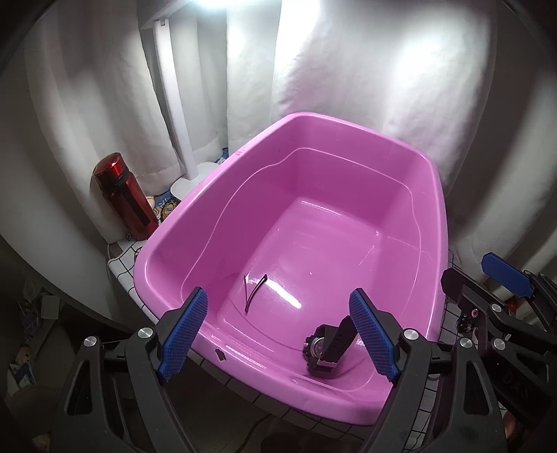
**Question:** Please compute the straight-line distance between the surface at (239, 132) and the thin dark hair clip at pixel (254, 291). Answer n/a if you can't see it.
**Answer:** 13.1 inches.

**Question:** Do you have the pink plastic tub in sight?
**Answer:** Yes.

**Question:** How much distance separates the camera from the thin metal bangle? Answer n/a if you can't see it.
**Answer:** n/a

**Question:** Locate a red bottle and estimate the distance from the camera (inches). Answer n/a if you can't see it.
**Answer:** (124, 195), 11.2 inches

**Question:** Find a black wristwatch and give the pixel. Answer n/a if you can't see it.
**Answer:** (326, 348)

